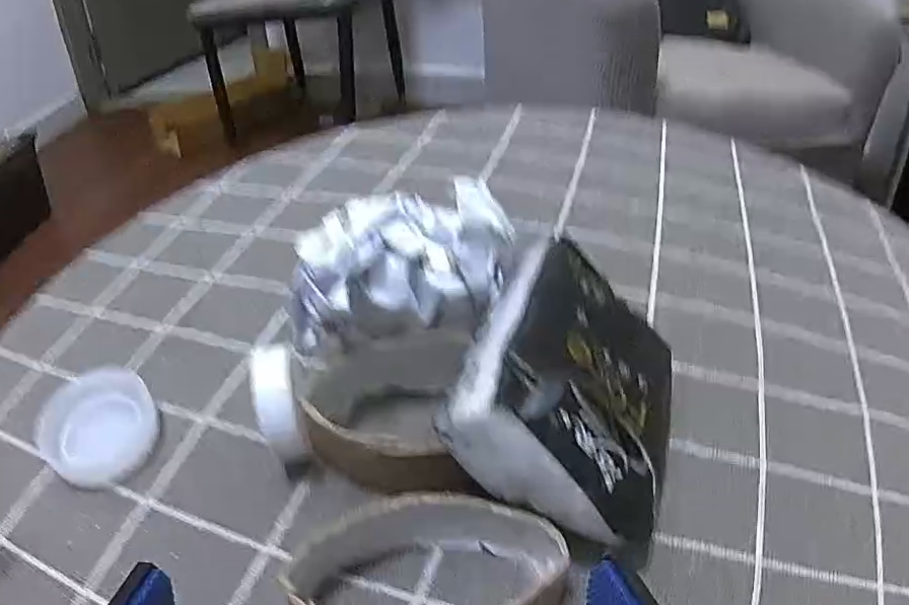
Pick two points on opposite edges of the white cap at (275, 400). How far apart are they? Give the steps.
Actual size ~ 3.1 cm
Edge pixels: (265, 346), (287, 465)
Apparent size = sqrt((287 - 265)**2 + (465 - 346)**2) = 121 px
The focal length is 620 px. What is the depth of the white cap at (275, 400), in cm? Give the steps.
Depth = focal length * actual size / apparent size = 620 * 3.1 / 121 = 15.9 cm
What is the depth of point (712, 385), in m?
0.174
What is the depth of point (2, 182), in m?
1.261
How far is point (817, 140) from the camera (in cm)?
79.8
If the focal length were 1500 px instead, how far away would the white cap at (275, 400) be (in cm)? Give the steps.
Depth = focal length * actual size / apparent size = 1500 * 3.1 / 121 = 38.4 cm
